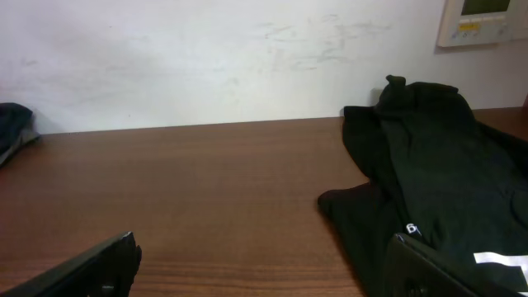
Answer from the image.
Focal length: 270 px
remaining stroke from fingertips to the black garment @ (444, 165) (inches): 10.6
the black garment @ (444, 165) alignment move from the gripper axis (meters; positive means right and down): [0.263, 0.112]
